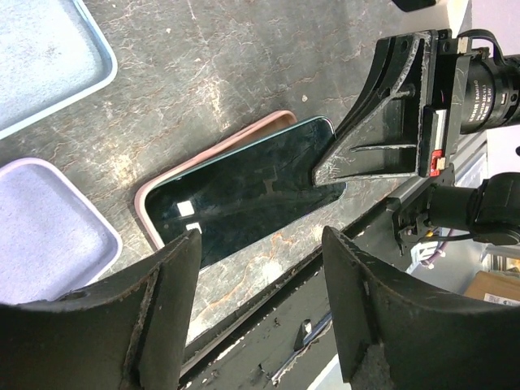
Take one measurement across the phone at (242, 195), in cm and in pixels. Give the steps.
Physical span ≈ 12.9 cm
Opposite edges: (161, 236), (321, 156)
Span in pixels = √((321 - 161)² + (236 - 156)²) = 179 px
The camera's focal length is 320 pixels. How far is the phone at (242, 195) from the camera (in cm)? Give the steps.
Depth = focal length × physical span / span in pixels = 320 × 12.9 / 179 = 23.1 cm
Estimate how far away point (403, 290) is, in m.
0.078
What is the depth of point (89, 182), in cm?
18.7
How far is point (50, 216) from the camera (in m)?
0.172
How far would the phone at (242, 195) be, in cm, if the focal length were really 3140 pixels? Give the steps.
Depth = focal length × physical span / span in pixels = 3140 × 12.9 / 179 = 226.3 cm
